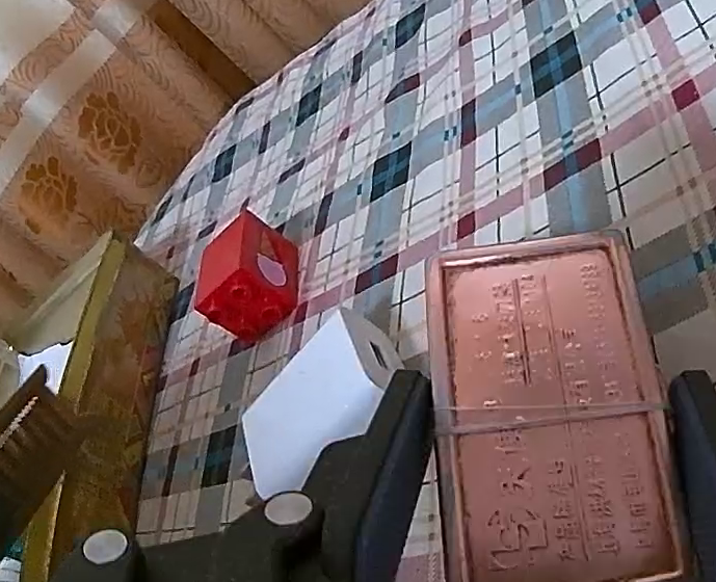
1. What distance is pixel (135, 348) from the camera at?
13.0 in or so.
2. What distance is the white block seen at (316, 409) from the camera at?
6.9 in or so.
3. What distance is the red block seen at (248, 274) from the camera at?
9.7 in or so.
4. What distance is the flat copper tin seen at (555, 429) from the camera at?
4.1 in or so.
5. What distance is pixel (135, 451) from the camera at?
11.8 in or so.
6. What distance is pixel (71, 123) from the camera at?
22.2 in or so.
